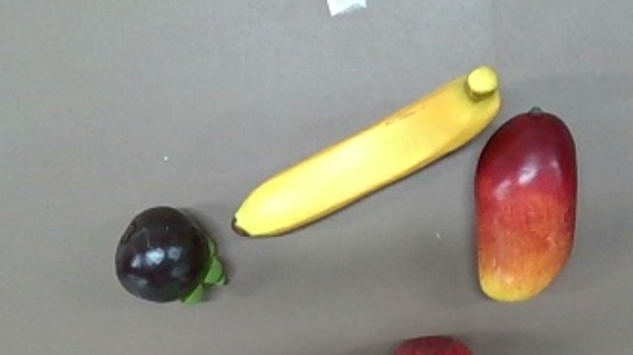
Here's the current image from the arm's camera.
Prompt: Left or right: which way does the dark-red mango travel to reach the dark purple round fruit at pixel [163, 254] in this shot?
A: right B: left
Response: B

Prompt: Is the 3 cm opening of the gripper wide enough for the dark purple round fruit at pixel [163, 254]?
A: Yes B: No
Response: B

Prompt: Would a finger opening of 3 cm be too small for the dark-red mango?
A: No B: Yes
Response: B

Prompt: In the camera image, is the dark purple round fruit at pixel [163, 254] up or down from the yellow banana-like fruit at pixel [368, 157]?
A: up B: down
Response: B

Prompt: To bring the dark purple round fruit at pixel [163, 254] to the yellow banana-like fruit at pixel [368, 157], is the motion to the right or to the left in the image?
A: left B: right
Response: B

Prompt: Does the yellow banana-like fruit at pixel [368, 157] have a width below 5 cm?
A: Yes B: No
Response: A

